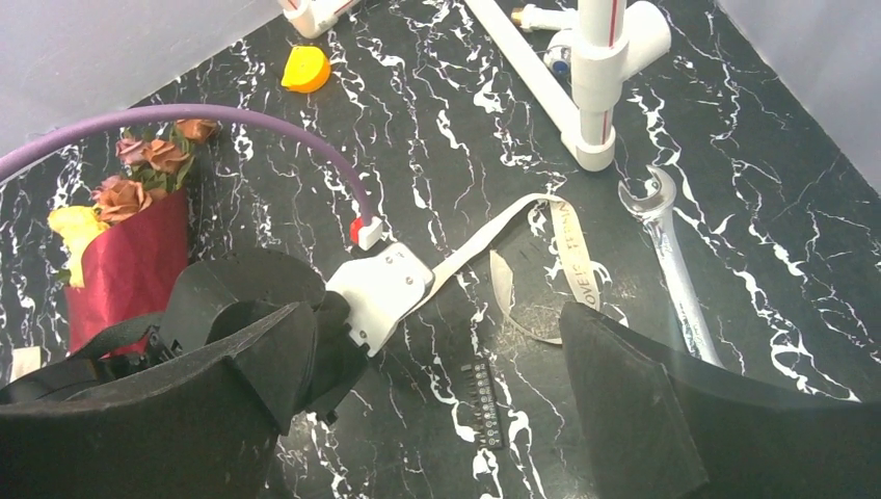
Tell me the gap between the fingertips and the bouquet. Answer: 440 mm
